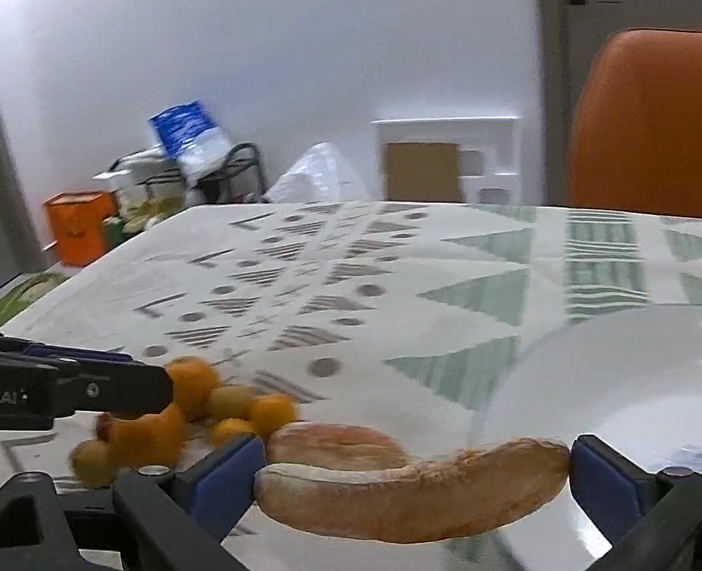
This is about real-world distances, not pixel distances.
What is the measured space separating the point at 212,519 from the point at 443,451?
0.181 metres

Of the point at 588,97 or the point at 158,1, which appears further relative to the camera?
the point at 158,1

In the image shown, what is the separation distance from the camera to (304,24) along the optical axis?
176.1cm

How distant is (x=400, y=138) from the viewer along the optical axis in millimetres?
1778

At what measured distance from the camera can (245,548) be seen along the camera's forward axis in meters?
0.235

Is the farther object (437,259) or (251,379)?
(437,259)

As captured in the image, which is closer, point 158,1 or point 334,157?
point 334,157

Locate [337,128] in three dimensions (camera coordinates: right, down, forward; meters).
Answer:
(-0.053, -0.533, 1.894)

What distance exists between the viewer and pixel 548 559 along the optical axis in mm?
178

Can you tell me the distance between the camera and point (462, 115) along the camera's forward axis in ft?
5.585

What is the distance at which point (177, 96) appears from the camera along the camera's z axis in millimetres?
2094

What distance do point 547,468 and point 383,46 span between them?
177.0 cm

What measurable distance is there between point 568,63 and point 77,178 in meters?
2.236

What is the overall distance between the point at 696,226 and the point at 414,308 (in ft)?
0.888

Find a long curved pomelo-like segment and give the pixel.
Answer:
[411,490]

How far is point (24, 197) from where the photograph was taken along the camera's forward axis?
100.46 inches

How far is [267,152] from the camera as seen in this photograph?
205.0cm

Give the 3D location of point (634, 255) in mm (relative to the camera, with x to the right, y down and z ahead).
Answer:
(217, -25, 401)
